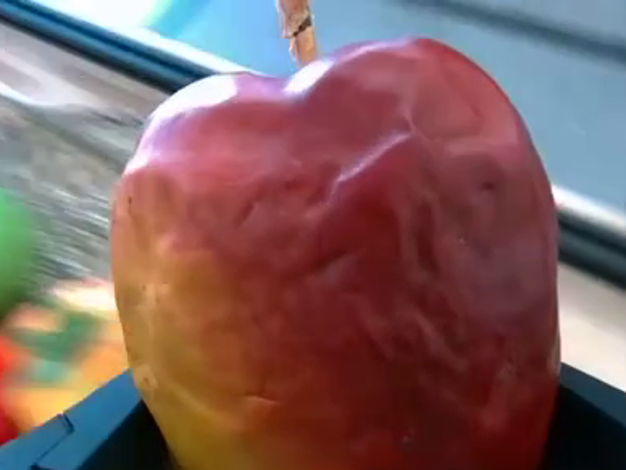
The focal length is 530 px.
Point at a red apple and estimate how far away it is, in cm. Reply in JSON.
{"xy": [339, 307], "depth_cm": 6.5}
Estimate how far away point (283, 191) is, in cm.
6.4
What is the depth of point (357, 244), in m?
0.064
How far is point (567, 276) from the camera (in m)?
0.266
